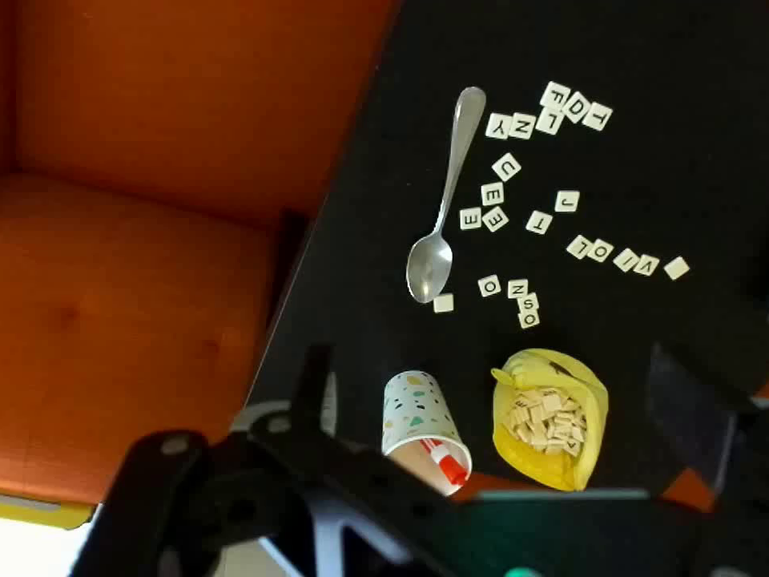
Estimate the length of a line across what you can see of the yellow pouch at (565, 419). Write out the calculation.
Actual size: about 11.3 cm
Edges: (493, 419), (605, 419)
Apparent size = 605 - 493 = 112 px
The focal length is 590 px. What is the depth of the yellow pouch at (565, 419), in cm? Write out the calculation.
Distance from the camera = focal length * actual size / apparent size = 590 * 11.3 / 112 = 59.5 cm
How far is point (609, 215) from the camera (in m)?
0.544
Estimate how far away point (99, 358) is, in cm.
74.8
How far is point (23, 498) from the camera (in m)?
0.694
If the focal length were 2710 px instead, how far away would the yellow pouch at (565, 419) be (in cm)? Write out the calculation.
Distance from the camera = focal length * actual size / apparent size = 2710 * 11.3 / 112 = 273.4 cm
